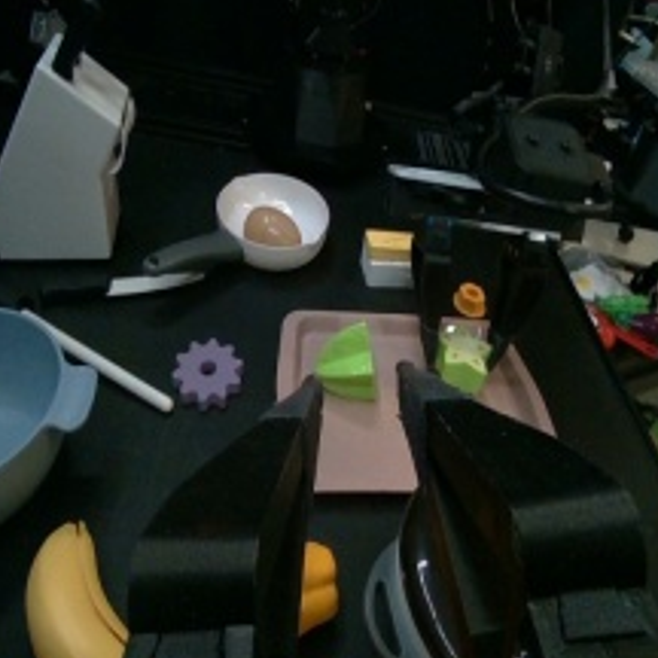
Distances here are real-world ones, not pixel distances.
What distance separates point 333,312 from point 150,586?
37.0 centimetres

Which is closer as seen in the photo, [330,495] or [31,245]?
[330,495]

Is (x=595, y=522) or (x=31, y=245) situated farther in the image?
(x=31, y=245)

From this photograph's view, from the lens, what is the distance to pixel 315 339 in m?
0.425

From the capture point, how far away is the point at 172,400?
1.189 ft

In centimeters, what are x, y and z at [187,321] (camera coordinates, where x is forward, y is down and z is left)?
(41.6, -0.5, 12.1)

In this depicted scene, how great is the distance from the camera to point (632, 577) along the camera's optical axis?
70mm

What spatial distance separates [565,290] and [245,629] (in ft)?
1.776

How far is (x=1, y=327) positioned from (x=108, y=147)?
142mm

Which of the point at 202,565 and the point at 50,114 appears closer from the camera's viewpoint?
the point at 202,565

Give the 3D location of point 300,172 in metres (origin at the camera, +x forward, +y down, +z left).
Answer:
(0.602, -0.148, 0.036)

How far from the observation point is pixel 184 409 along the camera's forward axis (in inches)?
14.12

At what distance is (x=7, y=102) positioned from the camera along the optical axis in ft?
2.051

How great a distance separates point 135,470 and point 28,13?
65.1 cm

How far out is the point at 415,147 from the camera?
69.1 centimetres

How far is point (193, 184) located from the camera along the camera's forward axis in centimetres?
55.9

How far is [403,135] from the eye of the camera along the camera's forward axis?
0.713 metres

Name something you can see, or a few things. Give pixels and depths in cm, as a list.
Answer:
- tray (351, 443): 35.9 cm
- blue bowl (4, 412): 32.7 cm
- white knife block (53, 156): 39.5 cm
- purple gear (205, 376): 37.2 cm
- brown egg (272, 220): 46.9 cm
